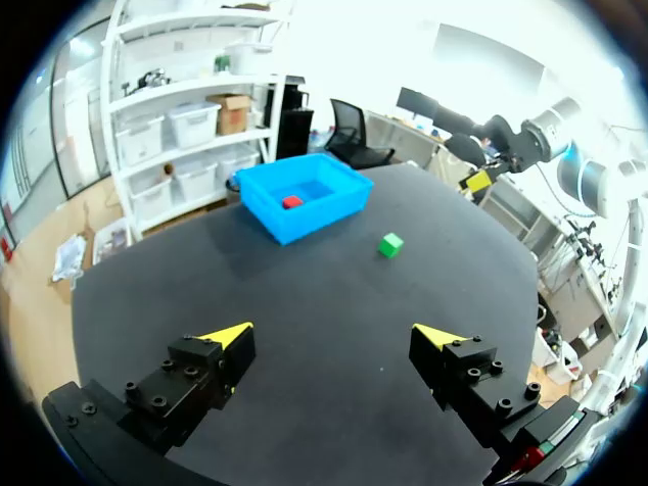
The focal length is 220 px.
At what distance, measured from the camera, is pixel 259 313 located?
263 mm

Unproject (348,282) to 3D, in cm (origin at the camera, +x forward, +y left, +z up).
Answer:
(32.7, -3.7, -6.1)

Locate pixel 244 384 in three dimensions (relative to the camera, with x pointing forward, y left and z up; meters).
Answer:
(0.193, 0.091, -0.158)

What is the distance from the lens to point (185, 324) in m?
0.225

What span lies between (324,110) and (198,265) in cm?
246.4

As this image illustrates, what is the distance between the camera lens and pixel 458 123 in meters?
2.198

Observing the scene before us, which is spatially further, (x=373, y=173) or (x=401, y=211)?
(x=373, y=173)

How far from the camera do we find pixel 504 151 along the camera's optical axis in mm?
255

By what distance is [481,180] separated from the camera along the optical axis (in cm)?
26.3

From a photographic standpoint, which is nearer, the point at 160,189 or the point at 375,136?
the point at 160,189

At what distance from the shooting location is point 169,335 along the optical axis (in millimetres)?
206

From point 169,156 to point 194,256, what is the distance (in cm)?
106.5

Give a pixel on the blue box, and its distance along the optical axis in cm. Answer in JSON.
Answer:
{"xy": [313, 214], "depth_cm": 36.4}

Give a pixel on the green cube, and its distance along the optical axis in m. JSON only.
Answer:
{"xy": [391, 245], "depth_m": 0.369}

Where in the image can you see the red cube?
(291, 202)

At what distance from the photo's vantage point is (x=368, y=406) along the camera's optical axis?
0.193 m

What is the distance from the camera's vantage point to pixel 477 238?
1.682ft

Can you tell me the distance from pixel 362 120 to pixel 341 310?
56.33 inches

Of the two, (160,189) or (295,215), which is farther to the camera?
(160,189)

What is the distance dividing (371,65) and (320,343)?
10.398ft
